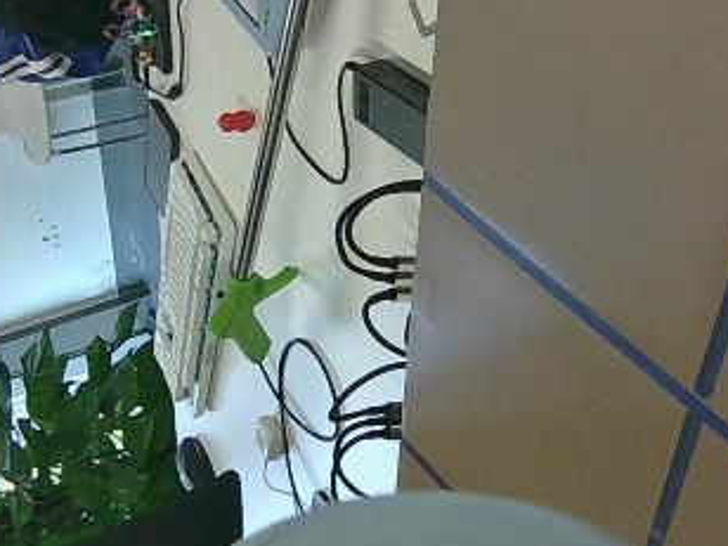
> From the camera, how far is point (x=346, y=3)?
87.1 centimeters
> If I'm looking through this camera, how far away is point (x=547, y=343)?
64.6 centimeters
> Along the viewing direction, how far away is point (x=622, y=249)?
56.5 centimeters
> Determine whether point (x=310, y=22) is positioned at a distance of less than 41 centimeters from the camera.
no
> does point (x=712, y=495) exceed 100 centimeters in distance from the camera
no
